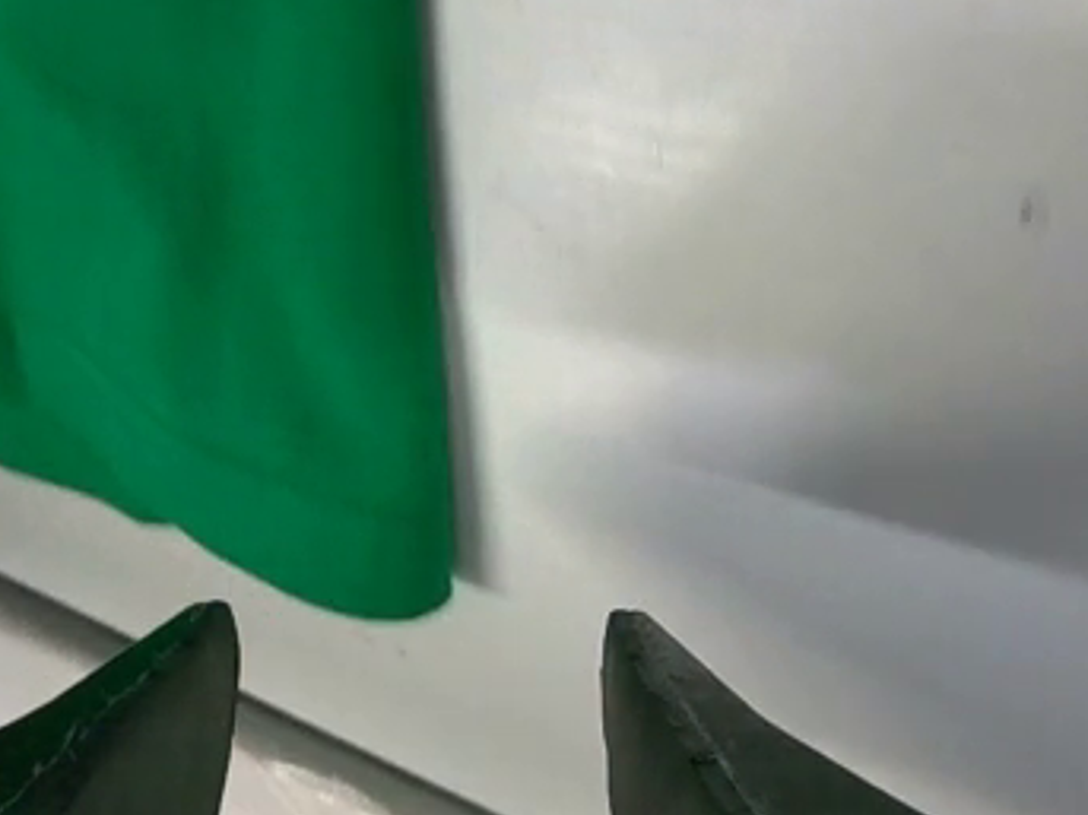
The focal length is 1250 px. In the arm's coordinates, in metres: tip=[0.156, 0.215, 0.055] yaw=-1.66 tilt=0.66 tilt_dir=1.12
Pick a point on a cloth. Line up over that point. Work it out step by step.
Cloth: pixel (30, 17)
Going straight down, the gripper lands at: (593, 471)
Gap right in the image ≈ -0.087 m
Gap up in the image ≈ 0.050 m
Image right, in the arm's axes = (cos(yaw), sin(yaw)) = (cos(-1.66), sin(-1.66)) = (-0.089, -0.996)
Image up, in the arm's axes = (-sin(yaw), cos(yaw)) = (0.996, -0.089)
Move = gap right × image right + gap up × image up = -0.087 × (-0.089, -0.996) + 0.050 × (0.996, -0.089) = (0.058, 0.082) m
Goal = tip + move = (0.156, 0.215) + (0.058, 0.082) = (0.214, 0.297) m
Length of the move = √(0.058² + 0.082²) = 0.100 m
Lined up before the move (within 0.02 m)? 0.100 ≥ 0.02, so no
